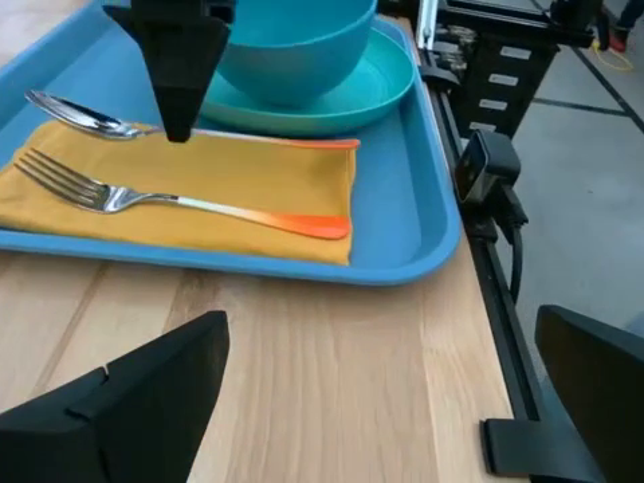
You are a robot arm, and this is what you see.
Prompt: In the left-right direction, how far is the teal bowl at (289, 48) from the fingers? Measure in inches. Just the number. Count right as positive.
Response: -1.9

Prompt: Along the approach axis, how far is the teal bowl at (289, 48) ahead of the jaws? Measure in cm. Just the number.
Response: 25.3

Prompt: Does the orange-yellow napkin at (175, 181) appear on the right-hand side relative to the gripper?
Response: no

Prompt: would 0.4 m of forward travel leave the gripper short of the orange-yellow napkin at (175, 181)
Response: no

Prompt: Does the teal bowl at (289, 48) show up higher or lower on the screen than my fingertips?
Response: higher

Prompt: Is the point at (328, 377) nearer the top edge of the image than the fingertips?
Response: no

